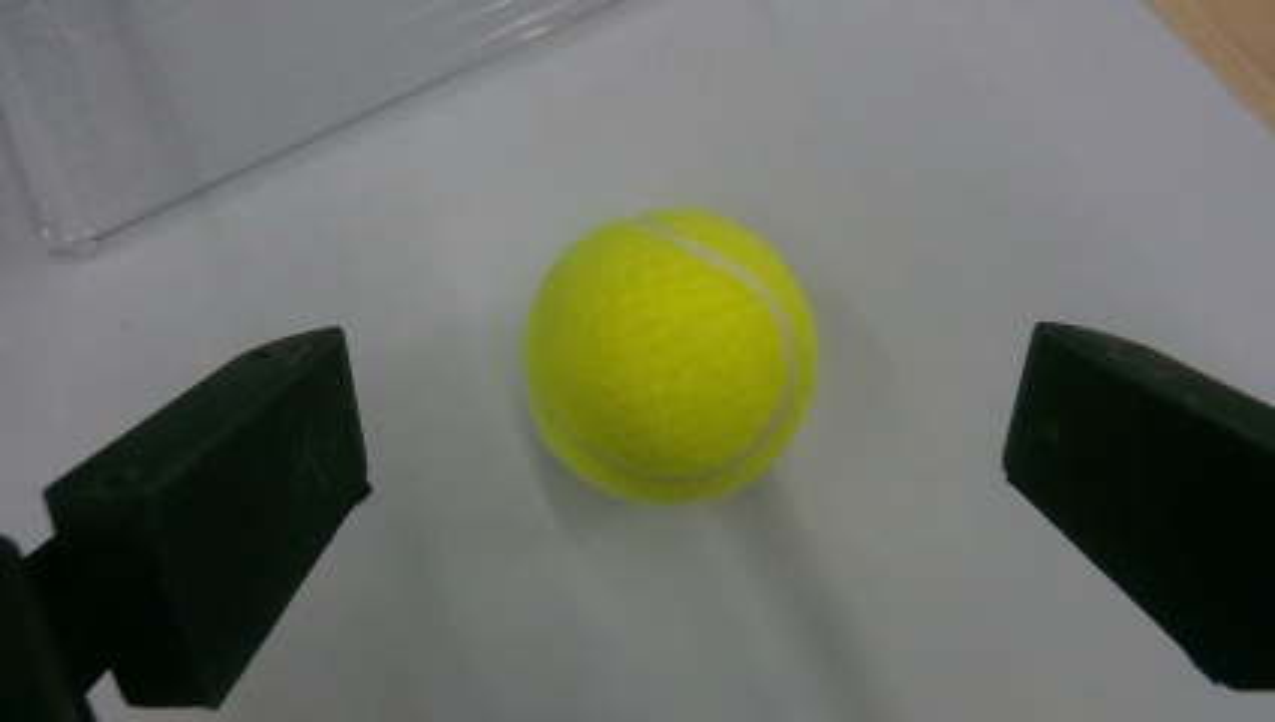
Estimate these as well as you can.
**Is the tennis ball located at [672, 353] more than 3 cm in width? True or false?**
true

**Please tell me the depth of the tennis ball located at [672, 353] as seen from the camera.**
Approximately 12.4 cm.

